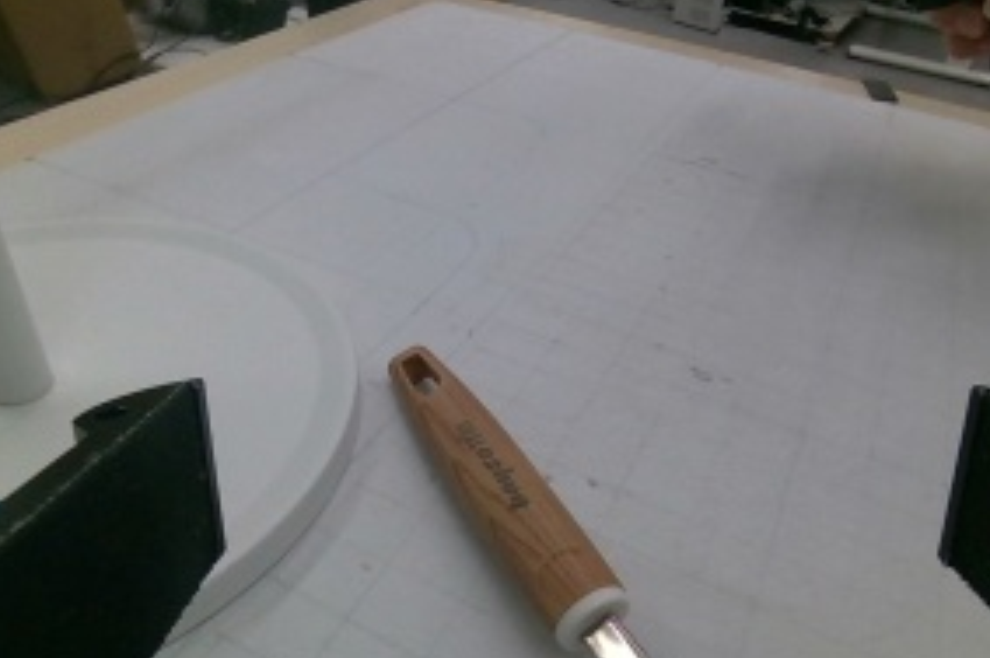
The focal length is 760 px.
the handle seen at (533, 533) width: 2 cm.
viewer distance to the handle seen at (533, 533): 20 cm.
